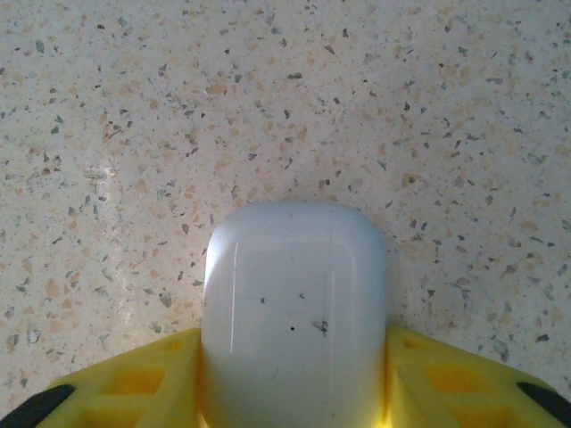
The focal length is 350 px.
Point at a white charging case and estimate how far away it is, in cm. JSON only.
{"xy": [294, 316], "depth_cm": 7.7}
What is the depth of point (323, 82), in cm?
10.8
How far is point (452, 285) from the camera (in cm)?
9.8
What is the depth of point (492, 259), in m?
0.099
